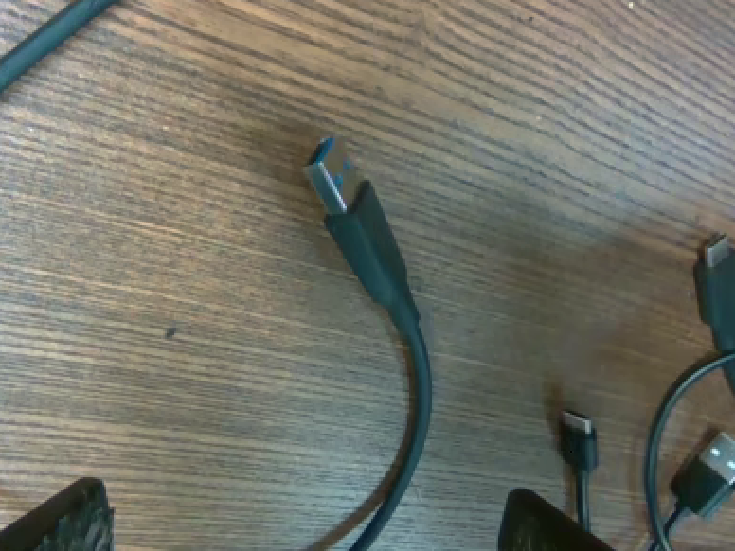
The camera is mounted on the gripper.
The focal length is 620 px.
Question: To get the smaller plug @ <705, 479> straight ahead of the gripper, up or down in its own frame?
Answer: down

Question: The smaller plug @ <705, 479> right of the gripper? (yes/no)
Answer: yes

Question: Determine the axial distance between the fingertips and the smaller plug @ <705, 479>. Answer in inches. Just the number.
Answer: 3.7

